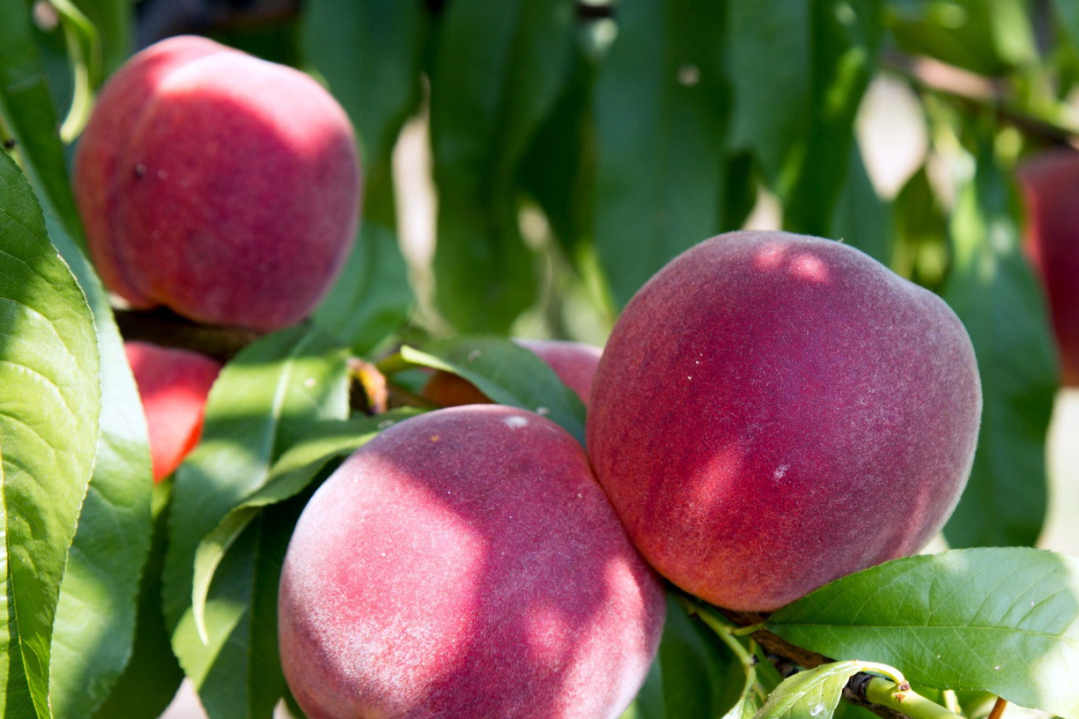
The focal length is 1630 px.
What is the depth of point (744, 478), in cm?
31.9
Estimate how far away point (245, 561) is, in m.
0.360
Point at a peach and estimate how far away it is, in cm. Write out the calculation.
Pixel: (779, 418)
Opposite edges: (594, 469), (972, 364)
Apparent size = √((972 - 594)² + (469 - 364)²) = 392 px
Real size ≈ 7.8 cm
Distance = focal length × real size / apparent size = 1630 × 7.8 / 392 = 32.4 cm
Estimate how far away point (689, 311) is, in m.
0.328
